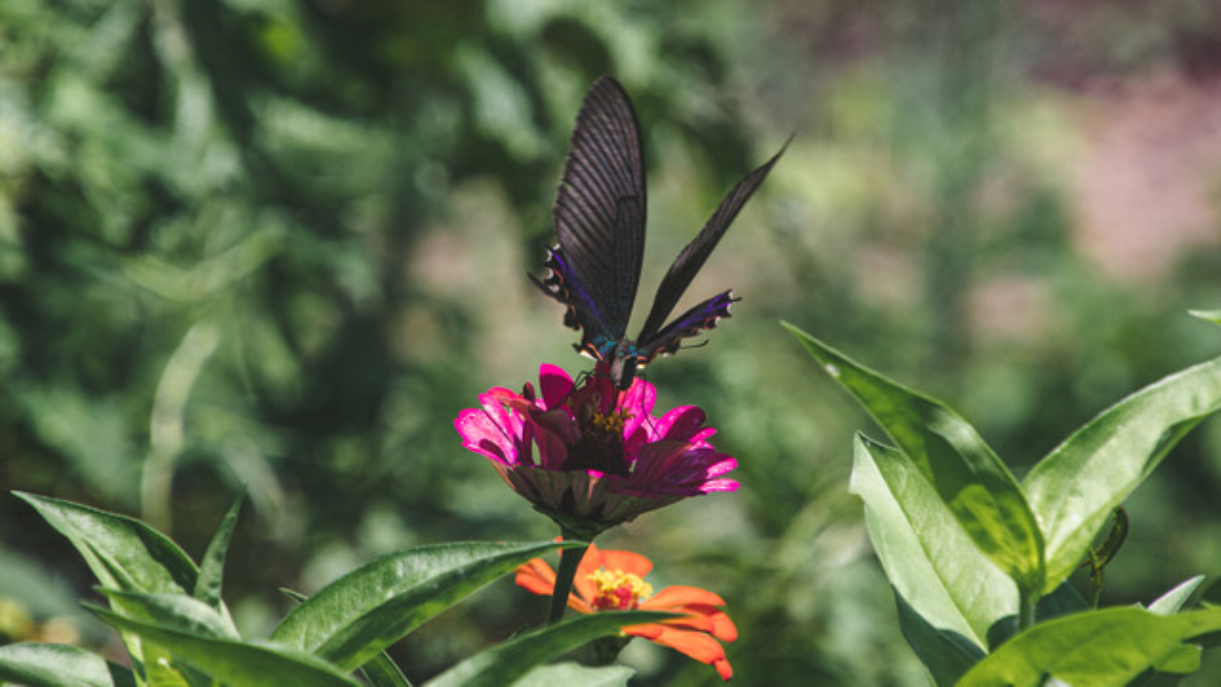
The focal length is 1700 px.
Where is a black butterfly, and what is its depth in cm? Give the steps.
Pixel: (622, 241)
Edge pixels: (603, 77), (630, 382)
Span in the image = √((630 - 603)² + (382 - 77)²) = 306 px
Real span ≈ 7.3 cm
Distance from the camera = focal length · real span / span in the image = 1700 · 7.3 / 306 = 40.6 cm
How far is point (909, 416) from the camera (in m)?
0.29
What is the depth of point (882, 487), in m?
0.33
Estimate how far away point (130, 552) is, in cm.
29.4
